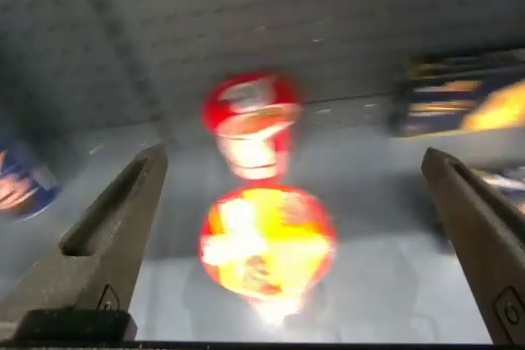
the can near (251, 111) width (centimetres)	9.6
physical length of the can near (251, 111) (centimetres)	13.4
